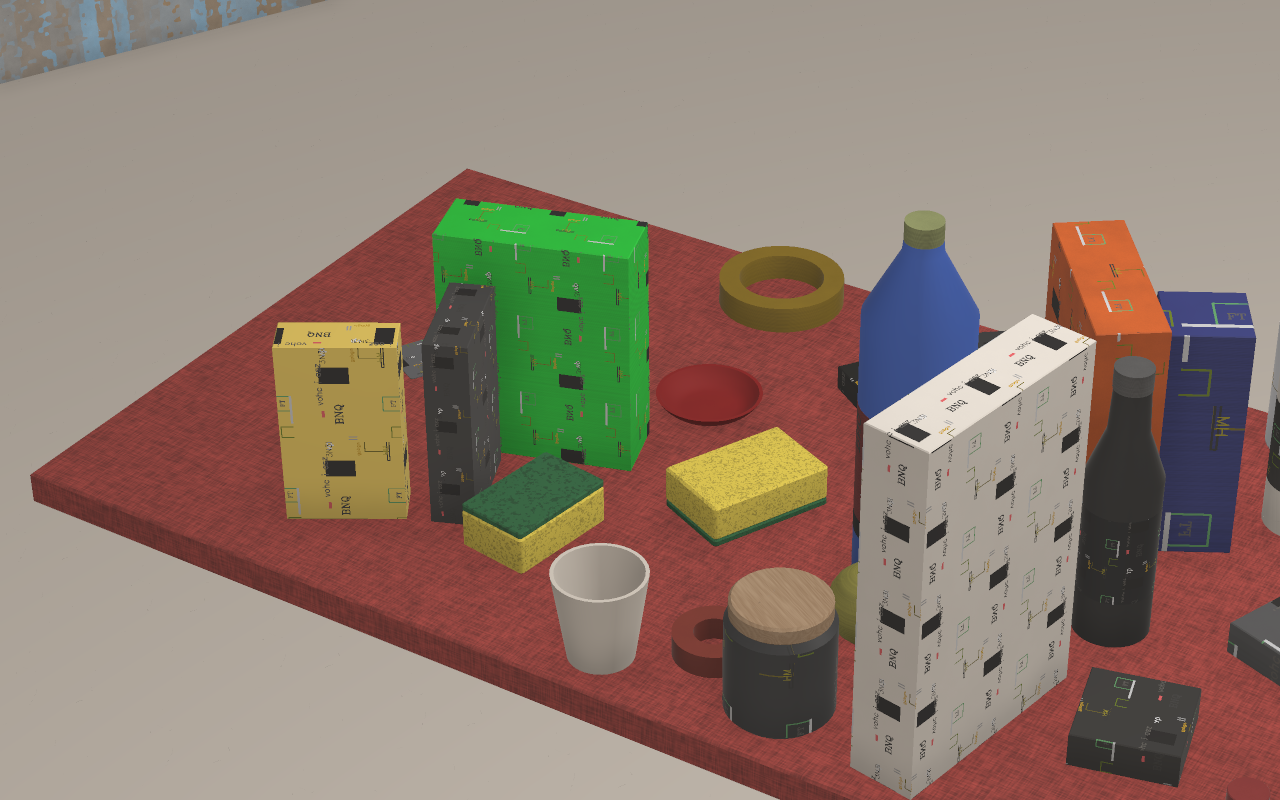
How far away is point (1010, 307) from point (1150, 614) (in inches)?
83.39

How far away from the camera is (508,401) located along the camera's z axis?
242.5 cm

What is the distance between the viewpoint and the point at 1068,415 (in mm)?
2046

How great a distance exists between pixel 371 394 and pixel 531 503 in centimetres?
15.2

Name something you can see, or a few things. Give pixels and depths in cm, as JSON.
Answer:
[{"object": "bottle", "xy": [1120, 516], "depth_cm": 216.2}, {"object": "bowl", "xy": [709, 394], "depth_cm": 252.1}]

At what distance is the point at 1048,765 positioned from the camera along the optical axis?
2.112 meters

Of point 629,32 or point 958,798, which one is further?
point 629,32

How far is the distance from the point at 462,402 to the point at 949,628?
1.547ft

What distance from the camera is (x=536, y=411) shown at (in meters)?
2.423

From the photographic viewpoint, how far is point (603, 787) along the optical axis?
3426 mm

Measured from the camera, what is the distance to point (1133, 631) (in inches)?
87.50

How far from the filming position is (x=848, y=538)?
234.9cm

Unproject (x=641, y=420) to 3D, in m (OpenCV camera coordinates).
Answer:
(0.001, 0.017, 2.443)

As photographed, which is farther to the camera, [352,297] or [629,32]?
[629,32]

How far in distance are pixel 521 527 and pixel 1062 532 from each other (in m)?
0.437

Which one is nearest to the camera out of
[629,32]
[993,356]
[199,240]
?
[993,356]

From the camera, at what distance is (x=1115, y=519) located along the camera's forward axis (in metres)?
2.165

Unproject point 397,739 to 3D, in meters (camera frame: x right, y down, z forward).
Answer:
(-0.287, 0.402, 3.502)
